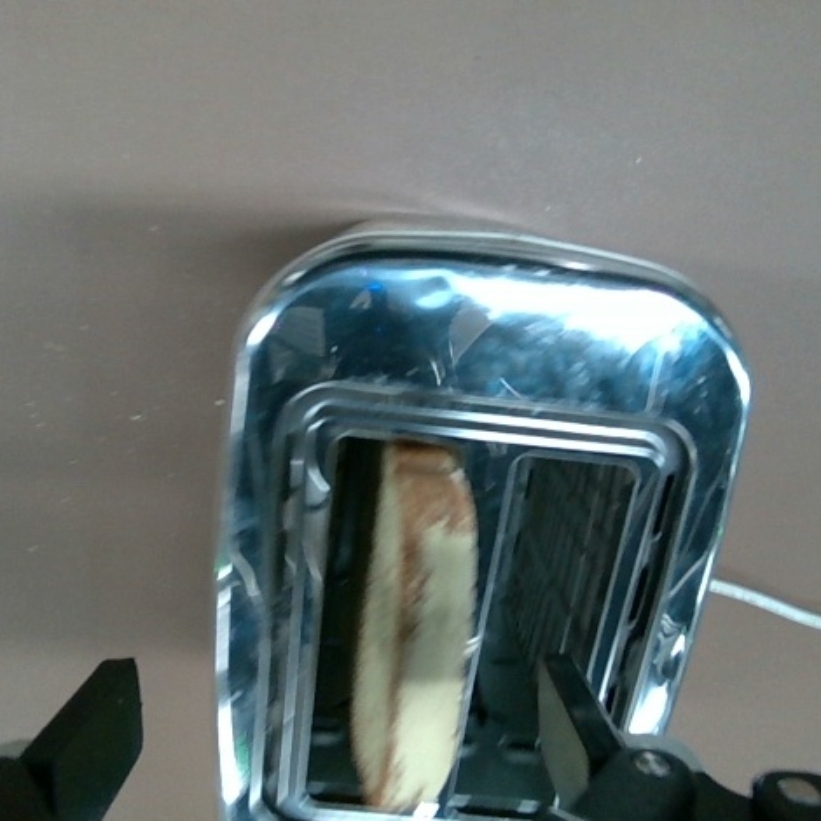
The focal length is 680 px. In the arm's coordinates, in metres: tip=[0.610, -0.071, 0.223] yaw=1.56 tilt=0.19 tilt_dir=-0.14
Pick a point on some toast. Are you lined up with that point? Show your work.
Toast: at (416, 629)
Where the gripper would land: (352, 570)
Offset right in the image ≈ 0.019 m
Offset up in the image ≈ 0.001 m
Image right, in the arm's axes = (cos(yaw), sin(yaw)) = (cos(1.56), sin(1.56)) = (0.011, 1.000)
Image up, in the arm's axes = (-sin(yaw), cos(yaw)) = (-1.000, 0.011)
Move = offset right × image right + offset up × image up = 0.019 × (0.011, 1.000) + 0.001 × (-1.000, 0.011) = (-0.001, 0.019) m
Target = tip + move = (0.610, -0.071) + (-0.001, 0.019) = (0.609, -0.052) m
Length of the move = √((-0.001)² + 0.019²) = 0.019 m
Lined up (within 0.02 m)? 0.019 < 0.02, so yes
